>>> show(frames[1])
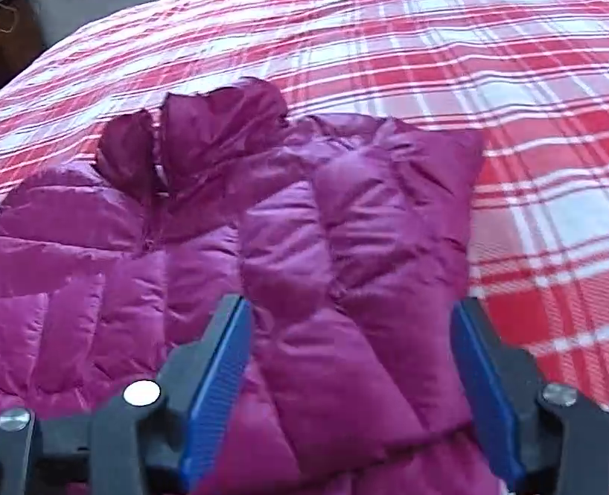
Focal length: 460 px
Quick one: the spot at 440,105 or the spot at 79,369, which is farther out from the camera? the spot at 440,105
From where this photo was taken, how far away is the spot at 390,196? approximately 227 mm
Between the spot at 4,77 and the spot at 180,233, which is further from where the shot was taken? the spot at 4,77
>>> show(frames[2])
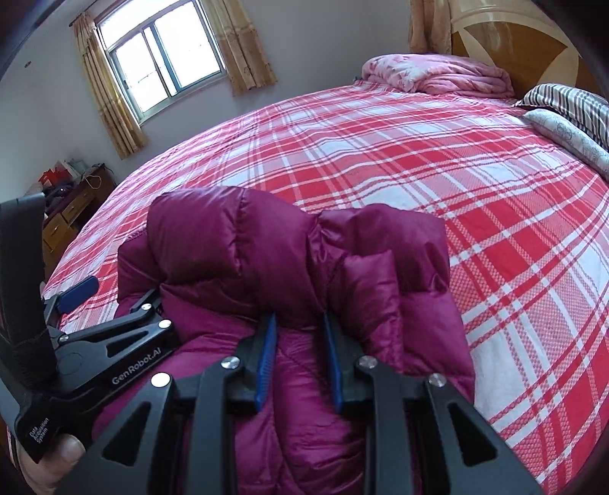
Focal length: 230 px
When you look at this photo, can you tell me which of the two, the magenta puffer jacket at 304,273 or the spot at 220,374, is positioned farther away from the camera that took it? the magenta puffer jacket at 304,273
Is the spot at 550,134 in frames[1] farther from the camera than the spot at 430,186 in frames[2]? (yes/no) yes
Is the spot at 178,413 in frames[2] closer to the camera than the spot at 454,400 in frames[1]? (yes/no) yes
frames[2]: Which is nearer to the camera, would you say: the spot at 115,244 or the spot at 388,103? the spot at 115,244
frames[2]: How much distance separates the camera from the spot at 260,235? approximately 109 mm
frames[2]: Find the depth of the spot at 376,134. approximately 332 mm
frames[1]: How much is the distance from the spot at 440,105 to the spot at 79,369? approximately 350 mm
